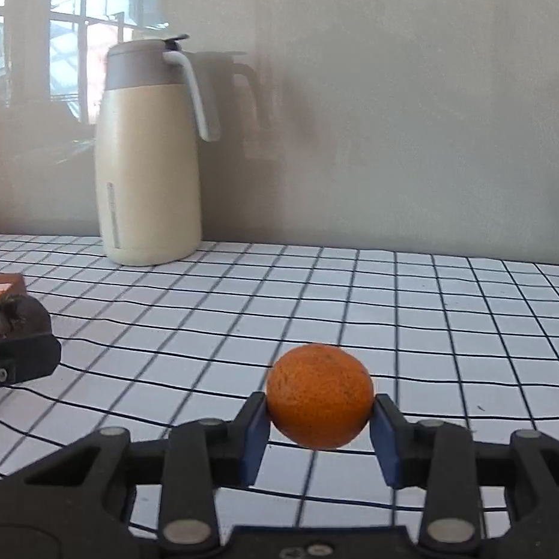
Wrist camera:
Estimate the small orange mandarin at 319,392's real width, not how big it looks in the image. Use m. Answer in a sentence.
That'd be about 0.033 m.
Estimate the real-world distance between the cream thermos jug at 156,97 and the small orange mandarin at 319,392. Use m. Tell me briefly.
approx 0.453 m
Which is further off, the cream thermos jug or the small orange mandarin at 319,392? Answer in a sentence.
The cream thermos jug is deeper.
